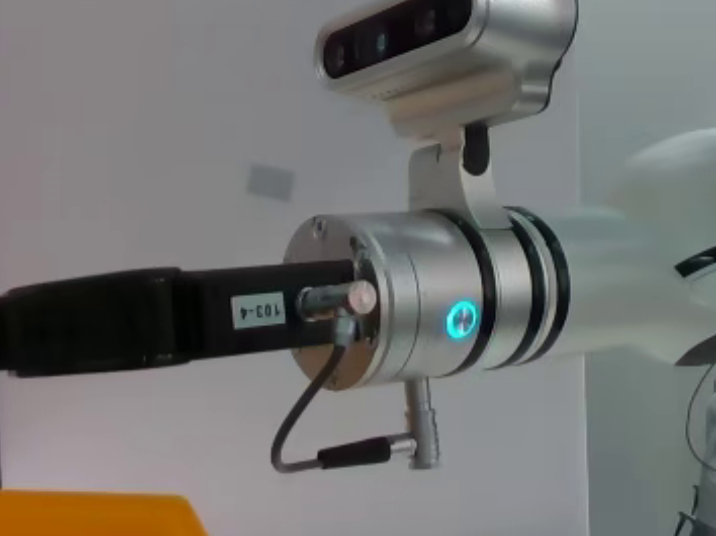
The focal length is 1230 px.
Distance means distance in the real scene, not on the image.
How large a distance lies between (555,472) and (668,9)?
1.901 meters

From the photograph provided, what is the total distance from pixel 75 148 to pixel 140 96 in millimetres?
57

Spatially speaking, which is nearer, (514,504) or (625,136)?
(514,504)

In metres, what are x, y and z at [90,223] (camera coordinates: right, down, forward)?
(-0.180, -0.030, 0.844)

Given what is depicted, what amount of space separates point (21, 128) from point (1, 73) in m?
0.039

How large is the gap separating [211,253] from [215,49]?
13.4 cm

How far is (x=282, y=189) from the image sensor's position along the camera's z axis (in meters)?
0.818

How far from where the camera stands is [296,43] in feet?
2.670

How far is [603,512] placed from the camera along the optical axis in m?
2.536

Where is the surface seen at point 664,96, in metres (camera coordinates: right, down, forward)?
(0.625, -0.351, 2.512)

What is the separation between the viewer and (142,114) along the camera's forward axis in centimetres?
83.5

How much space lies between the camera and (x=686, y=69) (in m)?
2.503

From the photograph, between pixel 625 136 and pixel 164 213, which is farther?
pixel 625 136

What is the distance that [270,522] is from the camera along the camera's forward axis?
0.824 meters

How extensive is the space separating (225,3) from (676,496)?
1946 millimetres

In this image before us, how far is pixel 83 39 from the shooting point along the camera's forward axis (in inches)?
33.08

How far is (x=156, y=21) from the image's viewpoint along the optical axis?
0.831m

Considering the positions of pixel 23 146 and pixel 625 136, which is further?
pixel 625 136

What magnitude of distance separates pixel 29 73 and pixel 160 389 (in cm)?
22.9

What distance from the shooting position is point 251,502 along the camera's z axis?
2.712ft

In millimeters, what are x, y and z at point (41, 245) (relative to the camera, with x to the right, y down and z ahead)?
(-214, -15, 850)
